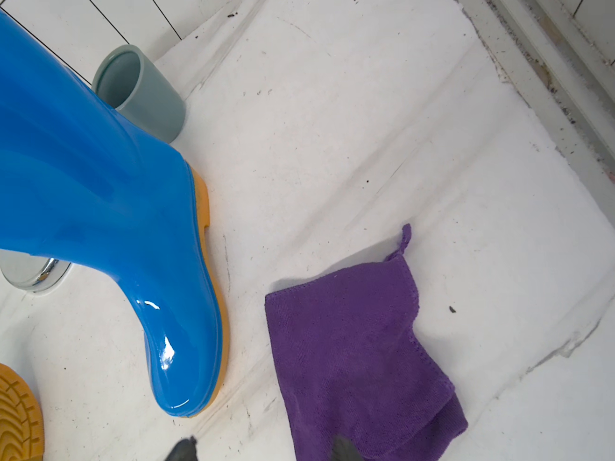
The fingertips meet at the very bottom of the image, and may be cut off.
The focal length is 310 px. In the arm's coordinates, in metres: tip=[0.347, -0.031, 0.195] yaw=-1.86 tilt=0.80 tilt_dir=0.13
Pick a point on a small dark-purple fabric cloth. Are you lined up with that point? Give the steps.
Small dark-purple fabric cloth: at (365, 388)
Going straight down, the gripper lands at: (342, 404)
Gap right in the image ≈ 0.016 m
Gap up in the image ≈ 0.010 m
Image right, in the arm's axes = (cos(yaw), sin(yaw)) = (cos(-1.86), sin(-1.86)) = (-0.285, -0.958)
Image up, in the arm's axes = (-sin(yaw), cos(yaw)) = (0.958, -0.285)
Move = gap right × image right + gap up × image up = 0.016 × (-0.285, -0.958) + 0.010 × (0.958, -0.285) = (0.005, -0.018) m
New position = tip + move = (0.347, -0.031) + (0.005, -0.018) = (0.352, -0.049) m
Distance to move = √(0.005² + (-0.018)²) = 0.019 m
Lined up (within 0.02 m)? 0.019 < 0.02, so yes
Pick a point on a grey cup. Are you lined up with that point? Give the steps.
Grey cup: at (151, 102)
Going straight down, the gripper lands at: (342, 404)
Gap right in the image ≈ -0.177 m
Gap up in the image ≈ 0.274 m
Image right, in the arm's axes = (cos(yaw), sin(yaw)) = (cos(-1.86), sin(-1.86)) = (-0.285, -0.958)
Image up, in the arm's axes = (-sin(yaw), cos(yaw)) = (0.958, -0.285)
Move = gap right × image right + gap up × image up = -0.177 × (-0.285, -0.958) + 0.274 × (0.958, -0.285) = (0.313, 0.091) m
New position = tip + move = (0.347, -0.031) + (0.313, 0.091) = (0.660, 0.060) m
Distance to move = √(0.313² + 0.091²) = 0.326 m
Lined up (within 0.02 m)? 0.326 ≥ 0.02, so no
